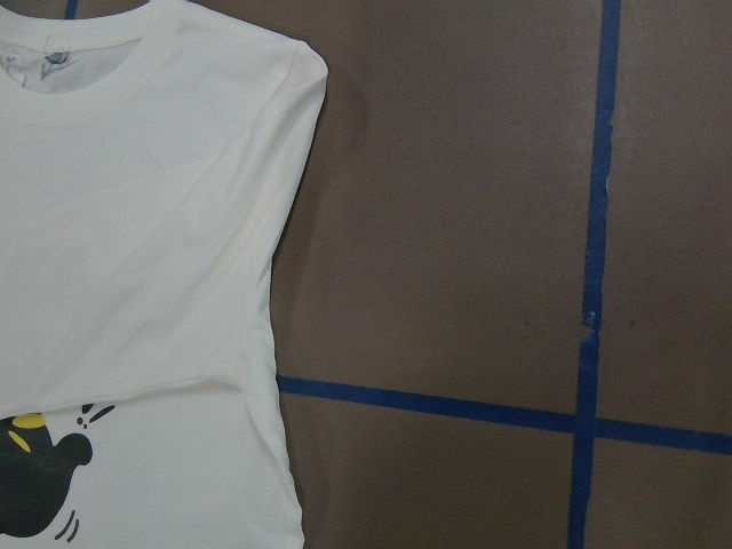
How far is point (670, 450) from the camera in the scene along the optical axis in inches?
10.69

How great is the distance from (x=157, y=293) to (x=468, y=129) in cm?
23.1

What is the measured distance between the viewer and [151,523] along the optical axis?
33.1 cm

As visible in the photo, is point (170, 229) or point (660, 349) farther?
point (170, 229)

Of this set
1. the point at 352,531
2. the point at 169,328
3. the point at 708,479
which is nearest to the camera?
the point at 708,479

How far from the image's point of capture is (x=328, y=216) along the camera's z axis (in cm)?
33.8

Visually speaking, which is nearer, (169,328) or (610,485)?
(610,485)

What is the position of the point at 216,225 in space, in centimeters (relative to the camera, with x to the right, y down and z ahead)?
(-10.1, -3.2, 35.6)

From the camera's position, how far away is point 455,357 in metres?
0.30

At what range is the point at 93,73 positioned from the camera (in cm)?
40.3

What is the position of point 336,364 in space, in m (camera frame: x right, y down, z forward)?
(-0.019, 0.056, 0.321)

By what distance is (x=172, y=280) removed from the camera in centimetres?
35.8

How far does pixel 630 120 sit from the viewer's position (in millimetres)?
301

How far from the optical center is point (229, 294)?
346 mm

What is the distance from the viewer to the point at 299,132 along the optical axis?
35.1cm

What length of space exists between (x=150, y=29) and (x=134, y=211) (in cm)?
14.1

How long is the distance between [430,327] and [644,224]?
0.13 m

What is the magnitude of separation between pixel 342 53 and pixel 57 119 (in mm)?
228

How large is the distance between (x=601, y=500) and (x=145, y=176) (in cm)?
35.1

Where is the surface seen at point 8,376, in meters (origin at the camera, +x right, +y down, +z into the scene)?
(-0.256, 0.074, 0.377)

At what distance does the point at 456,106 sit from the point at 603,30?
0.10m

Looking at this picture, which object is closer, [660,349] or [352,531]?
[660,349]

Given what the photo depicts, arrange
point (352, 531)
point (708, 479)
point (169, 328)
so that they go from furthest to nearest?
1. point (169, 328)
2. point (352, 531)
3. point (708, 479)
